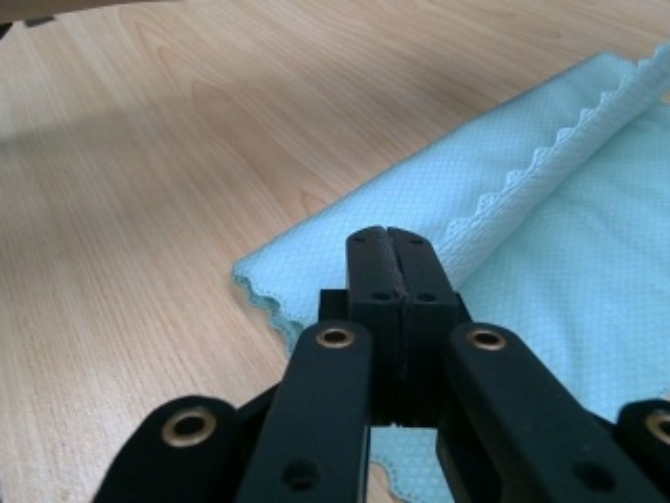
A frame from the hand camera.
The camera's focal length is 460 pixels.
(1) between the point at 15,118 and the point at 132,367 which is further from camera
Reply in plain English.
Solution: Looks like the point at 15,118.
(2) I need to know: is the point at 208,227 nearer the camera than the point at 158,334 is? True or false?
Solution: False.
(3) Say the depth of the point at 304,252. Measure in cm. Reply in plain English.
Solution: Its depth is about 17.8 cm.
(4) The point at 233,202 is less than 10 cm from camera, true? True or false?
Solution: False.
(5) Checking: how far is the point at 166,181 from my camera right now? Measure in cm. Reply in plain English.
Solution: Estimated at 22.3 cm.
